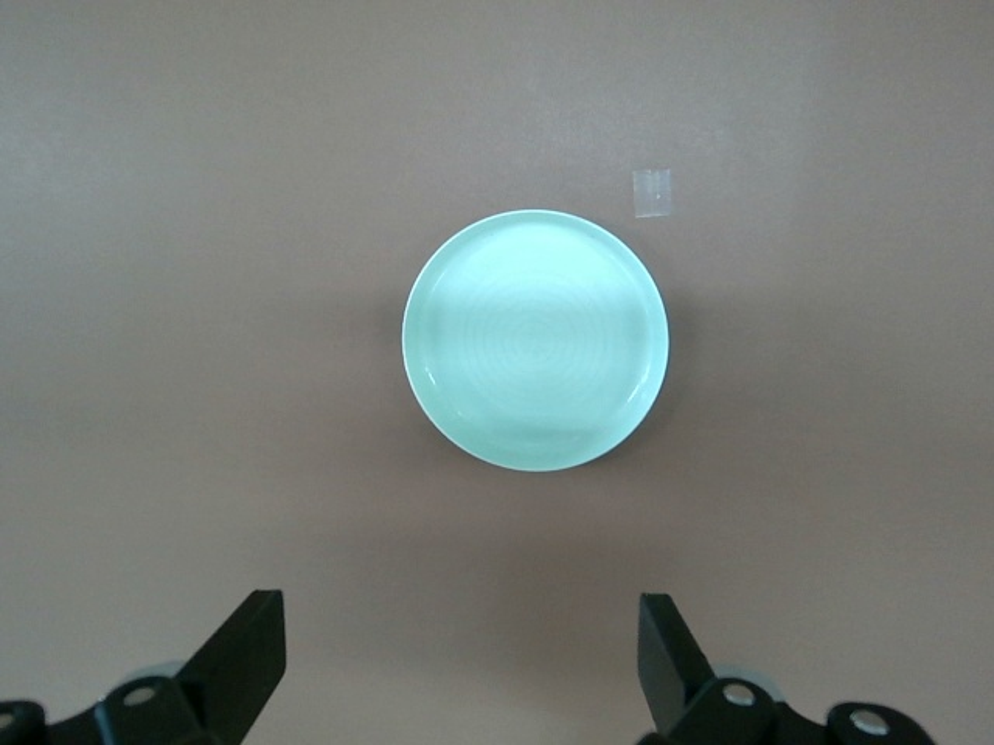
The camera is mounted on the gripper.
which way to nudge the arm for the green plate at [536, 342], left or right
Answer:
right
Gripper-frame vertical error to the green plate at [536, 342]?
Answer:
6.5 cm up
How far in front of the end effector tip, along its axis, is the green plate at [536, 342]?
Answer:
about 27.7 cm
